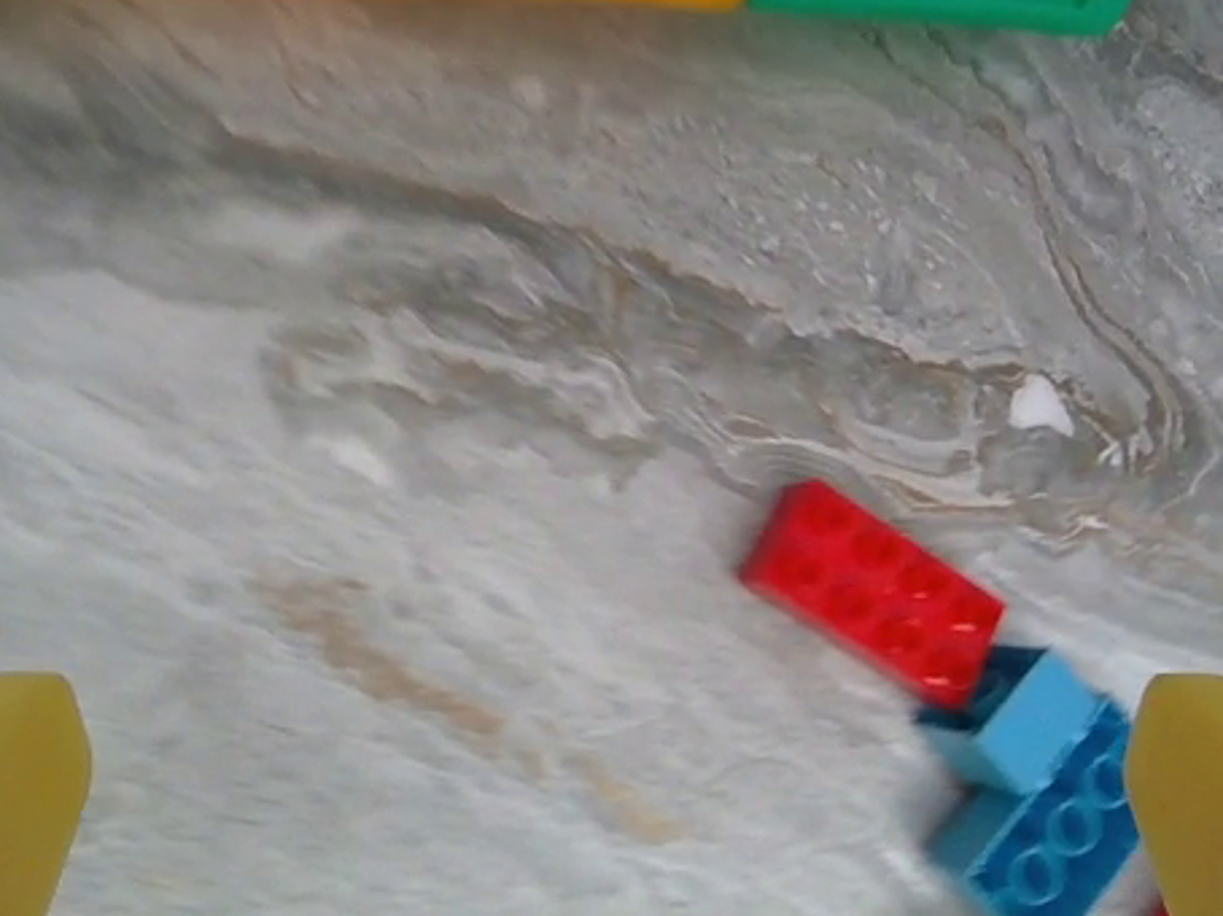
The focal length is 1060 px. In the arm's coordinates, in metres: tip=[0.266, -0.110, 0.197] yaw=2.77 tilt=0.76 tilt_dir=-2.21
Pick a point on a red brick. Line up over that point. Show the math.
Red brick: at (874, 588)
Where the gripper would land: (433, 676)
Error right in the image: about 0.110 m
Error up in the image: about 0.020 m
Image right, in the arm's axes = (cos(yaw), sin(yaw)) = (cos(2.77), sin(2.77)) = (-0.932, 0.363)
Image up, in the arm's axes = (-sin(yaw), cos(yaw)) = (-0.363, -0.932)
Move = error right * image right + error up * image up = 0.110 * (-0.932, 0.363) + 0.020 * (-0.363, -0.932) = (-0.110, 0.021) m
New position = tip + move = (0.266, -0.110) + (-0.110, 0.021) = (0.156, -0.089) m
Length of the move = sqrt((-0.110)^2 + 0.021^2) = 0.112 m
Lined up before the move (within 0.02 m)? 0.112 >= 0.02, so no
